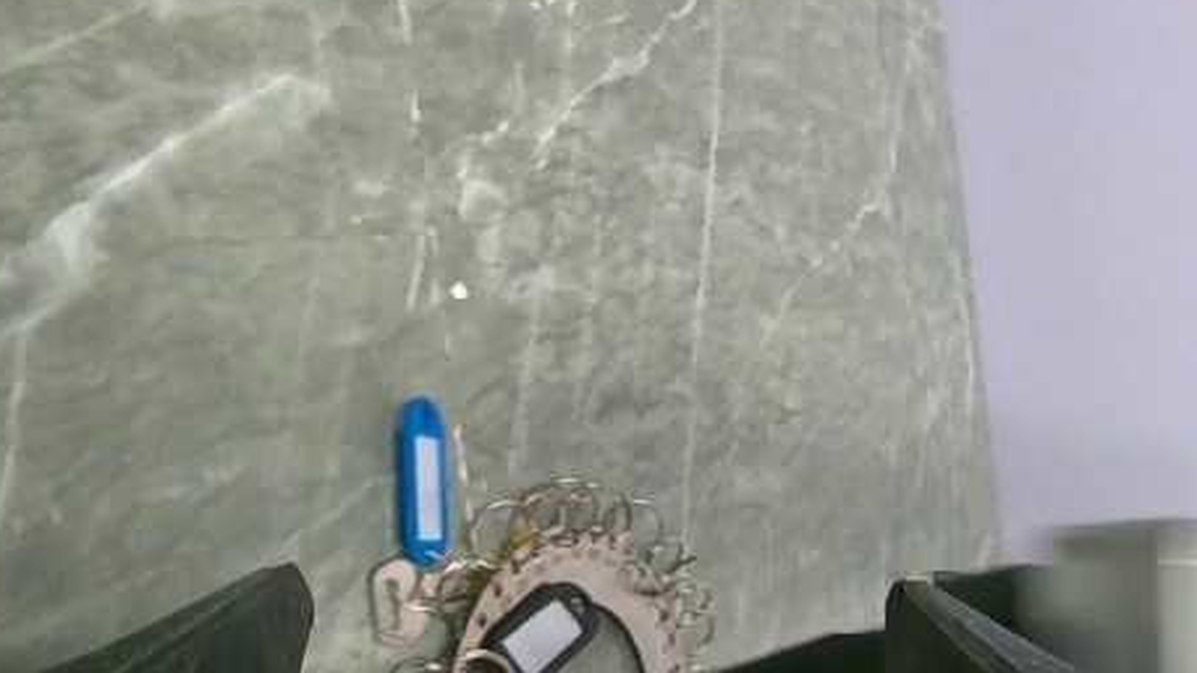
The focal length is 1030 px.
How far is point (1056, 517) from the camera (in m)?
0.842
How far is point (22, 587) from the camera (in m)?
0.208
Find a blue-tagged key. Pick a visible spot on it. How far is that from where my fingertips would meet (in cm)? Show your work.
Where the fingertips would meet: pixel (589, 594), depth ~ 14.9 cm
Blue-tagged key: pixel (420, 433), depth ~ 29.6 cm
Ahead = object depth - fingertip depth = 29.6 - 14.9 = 14.7 cm
Right of the fingertips ~ -5.5 cm
Down from the fingertips ~ -2.9 cm
Straight-line distance = sqrt(ahead**2 + right**2 + down**2) = sqrt(14.7**2 + (-5.5)**2 + (-2.9)**2) = 16.0 cm
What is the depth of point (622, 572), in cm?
38.2
